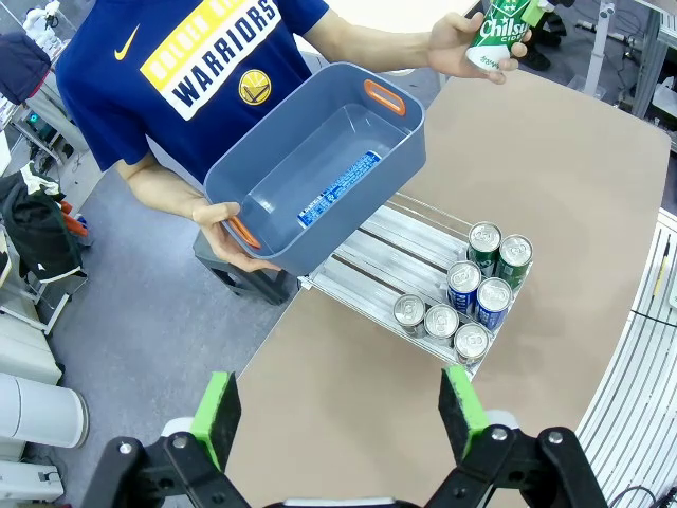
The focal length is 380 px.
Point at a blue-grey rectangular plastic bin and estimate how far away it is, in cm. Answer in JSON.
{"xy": [346, 113], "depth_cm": 59.5}
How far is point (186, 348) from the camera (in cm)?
183.5
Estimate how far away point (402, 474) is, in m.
0.58
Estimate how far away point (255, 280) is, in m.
1.59
